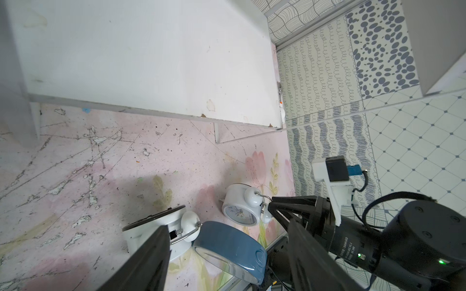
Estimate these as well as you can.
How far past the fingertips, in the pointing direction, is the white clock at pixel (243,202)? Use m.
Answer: About 0.169 metres.
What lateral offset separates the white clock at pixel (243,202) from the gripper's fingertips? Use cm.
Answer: 2.7 centimetres to the right.
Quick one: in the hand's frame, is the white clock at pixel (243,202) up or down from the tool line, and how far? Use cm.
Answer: 15.2 centimetres down.
